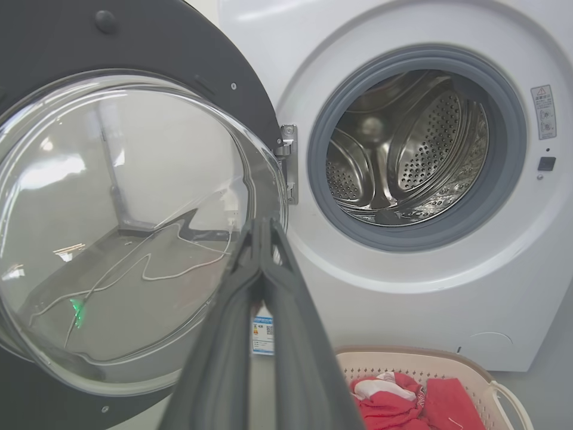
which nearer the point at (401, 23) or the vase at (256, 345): vase not found
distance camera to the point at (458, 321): 0.590 m
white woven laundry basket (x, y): (433, 358)
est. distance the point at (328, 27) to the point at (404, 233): 0.373 m
